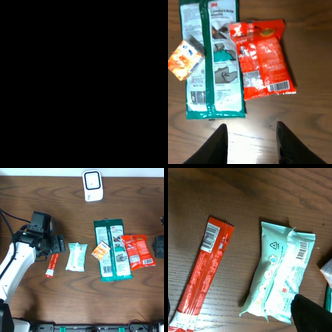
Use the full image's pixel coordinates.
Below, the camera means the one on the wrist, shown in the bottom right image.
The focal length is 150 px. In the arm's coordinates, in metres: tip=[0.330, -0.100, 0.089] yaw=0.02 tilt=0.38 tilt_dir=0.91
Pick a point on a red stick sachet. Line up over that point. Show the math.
Red stick sachet: at (203, 277)
Spot straight below the gripper: (210, 265)
Offset right in the image ~ -0.009 m
Offset up in the image ~ -0.015 m
Image right, in the arm's axes = (cos(yaw), sin(yaw)) = (cos(0.02), sin(0.02)) = (1.000, 0.020)
Image up, in the arm's axes = (-sin(yaw), cos(yaw)) = (-0.020, 1.000)
Move = offset right * image right + offset up * image up = -0.009 * (1.000, 0.020) + (-0.015) * (-0.020, 1.000) = (-0.009, -0.015) m
Goal = tip + move = (0.330, -0.100) + (-0.009, -0.015) = (0.321, -0.115) m
Distance to move = sqrt((-0.009)**2 + (-0.015)**2) = 0.017 m
Lined up before moving (within 0.02 m)? 0.017 < 0.02, so yes
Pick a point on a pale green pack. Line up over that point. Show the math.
Pale green pack: at (280, 277)
Spot straight below the gripper: (210, 265)
Offset right in the image ~ 0.088 m
Offset up in the image ~ -0.017 m
Image right, in the arm's axes = (cos(yaw), sin(yaw)) = (cos(0.02), sin(0.02)) = (1.000, 0.020)
Image up, in the arm's axes = (-sin(yaw), cos(yaw)) = (-0.020, 1.000)
Move = offset right * image right + offset up * image up = 0.088 * (1.000, 0.020) + (-0.017) * (-0.020, 1.000) = (0.088, -0.015) m
Goal = tip + move = (0.330, -0.100) + (0.088, -0.015) = (0.418, -0.115) m
Distance to move = sqrt(0.088**2 + (-0.015)**2) = 0.089 m
Lined up before moving (within 0.02 m)? 0.089 >= 0.02, so no
